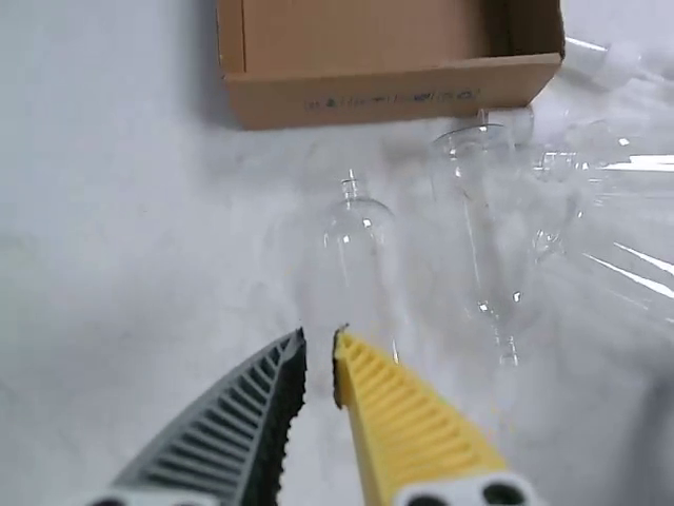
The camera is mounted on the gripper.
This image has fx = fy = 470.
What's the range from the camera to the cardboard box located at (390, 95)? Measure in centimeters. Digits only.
24.7
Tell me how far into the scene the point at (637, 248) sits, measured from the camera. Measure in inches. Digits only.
10.2
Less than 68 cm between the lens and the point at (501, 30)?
Yes.
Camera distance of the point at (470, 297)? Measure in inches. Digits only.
10.0
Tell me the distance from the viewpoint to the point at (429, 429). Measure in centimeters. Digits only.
9.4
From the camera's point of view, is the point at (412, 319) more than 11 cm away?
Yes.
